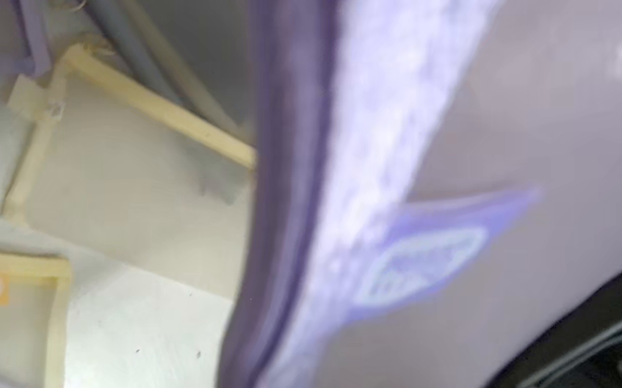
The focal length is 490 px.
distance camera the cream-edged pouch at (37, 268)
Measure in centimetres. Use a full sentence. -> The z-distance from the camera to the cream-edged pouch at (37, 268) is 28.6 centimeters.
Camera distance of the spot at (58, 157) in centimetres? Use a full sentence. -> Looking through the camera, the spot at (58, 157) is about 30.8 centimeters away.
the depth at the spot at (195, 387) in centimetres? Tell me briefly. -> The depth at the spot at (195, 387) is 36.7 centimeters.
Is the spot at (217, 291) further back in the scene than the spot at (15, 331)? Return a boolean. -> true
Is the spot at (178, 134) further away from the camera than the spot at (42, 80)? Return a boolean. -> true
